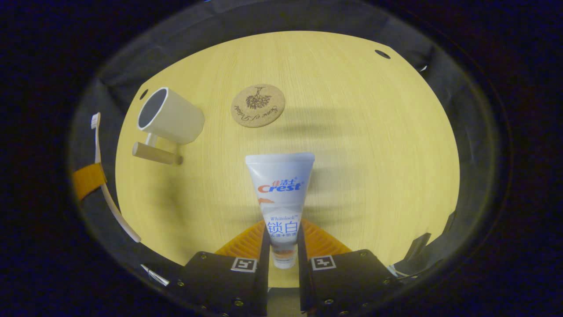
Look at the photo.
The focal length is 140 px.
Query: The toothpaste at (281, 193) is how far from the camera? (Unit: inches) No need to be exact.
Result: 3 inches
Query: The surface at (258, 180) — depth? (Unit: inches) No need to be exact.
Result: 3 inches
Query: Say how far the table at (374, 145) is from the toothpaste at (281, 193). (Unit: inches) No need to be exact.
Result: 7 inches
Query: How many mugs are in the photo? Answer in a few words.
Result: One mug
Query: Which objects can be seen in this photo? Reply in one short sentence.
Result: A white mug, a round wooden coaster, a tube of Crest toothpaste, a toothbrush and a gripper are in view at a light wooden table.
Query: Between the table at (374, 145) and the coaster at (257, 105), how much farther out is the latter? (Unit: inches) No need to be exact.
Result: 1 inch
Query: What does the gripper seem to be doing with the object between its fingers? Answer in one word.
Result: Grasping
